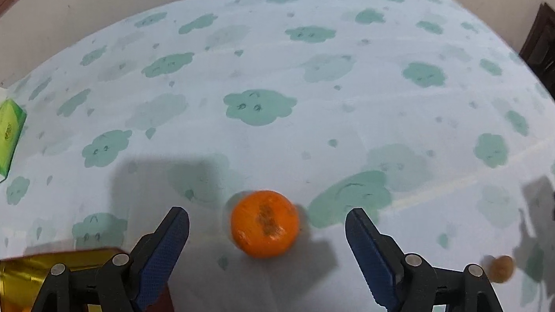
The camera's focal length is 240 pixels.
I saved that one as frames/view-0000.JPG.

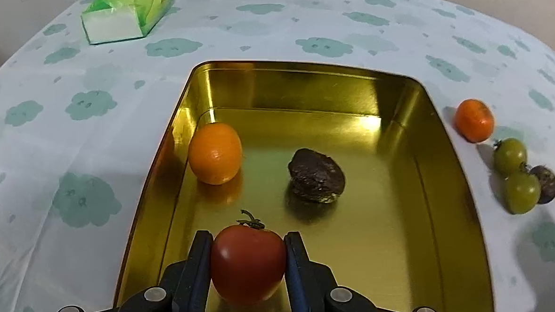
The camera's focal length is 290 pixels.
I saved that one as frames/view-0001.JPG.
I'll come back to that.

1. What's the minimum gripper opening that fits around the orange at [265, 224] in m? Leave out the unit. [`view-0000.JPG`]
0.041
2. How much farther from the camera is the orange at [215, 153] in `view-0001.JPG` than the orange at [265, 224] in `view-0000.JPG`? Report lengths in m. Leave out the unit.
0.046
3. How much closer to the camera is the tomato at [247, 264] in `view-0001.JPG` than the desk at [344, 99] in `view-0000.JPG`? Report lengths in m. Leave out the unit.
0.113
